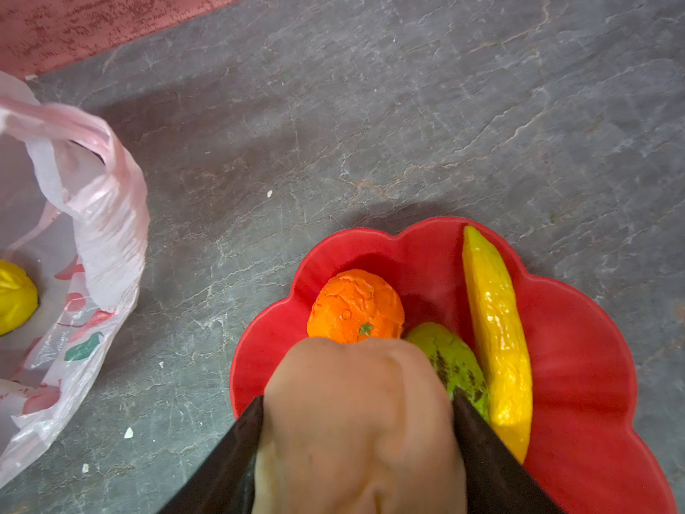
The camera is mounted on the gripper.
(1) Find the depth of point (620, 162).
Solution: Roughly 22.4 centimetres.
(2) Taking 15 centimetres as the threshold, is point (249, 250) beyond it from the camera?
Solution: Yes.
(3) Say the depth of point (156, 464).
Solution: Depth: 25.9 centimetres.
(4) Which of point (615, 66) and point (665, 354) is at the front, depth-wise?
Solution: Point (665, 354) is nearer the lens.
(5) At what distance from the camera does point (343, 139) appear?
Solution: 29.3 centimetres, roughly.
